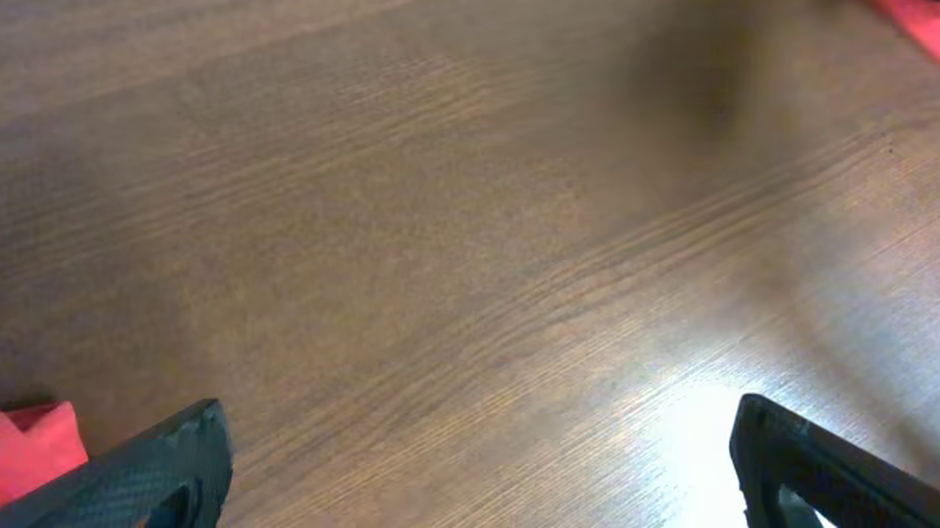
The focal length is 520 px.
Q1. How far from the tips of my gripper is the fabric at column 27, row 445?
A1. 24.9 centimeters.

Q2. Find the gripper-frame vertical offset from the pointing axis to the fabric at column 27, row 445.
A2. Down 11.0 centimeters.

